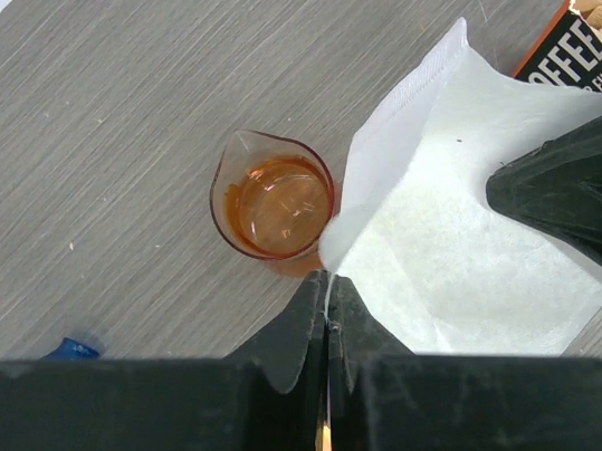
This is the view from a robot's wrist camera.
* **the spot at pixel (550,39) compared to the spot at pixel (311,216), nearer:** the spot at pixel (550,39)
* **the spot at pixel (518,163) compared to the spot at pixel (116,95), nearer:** the spot at pixel (518,163)
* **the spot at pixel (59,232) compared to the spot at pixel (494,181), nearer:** the spot at pixel (494,181)
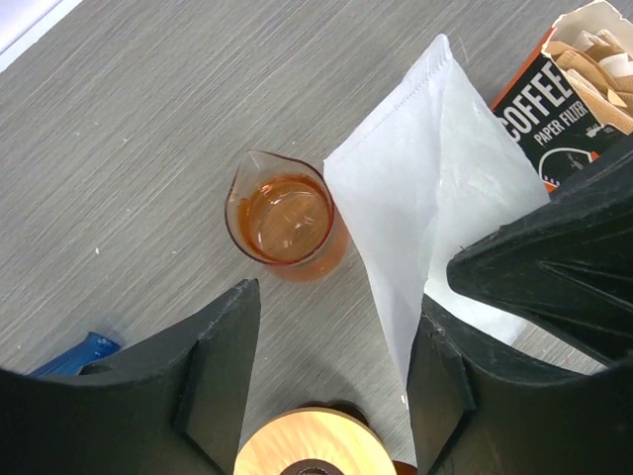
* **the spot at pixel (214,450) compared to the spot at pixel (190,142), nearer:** the spot at pixel (214,450)
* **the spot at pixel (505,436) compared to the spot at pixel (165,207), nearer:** the spot at pixel (505,436)
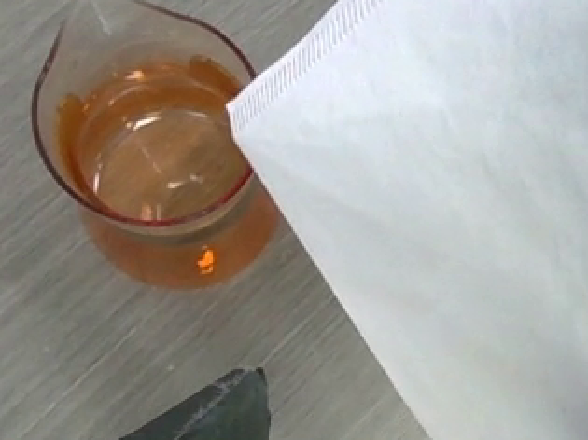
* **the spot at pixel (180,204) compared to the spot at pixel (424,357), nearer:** the spot at pixel (424,357)
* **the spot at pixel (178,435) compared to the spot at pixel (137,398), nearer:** the spot at pixel (178,435)
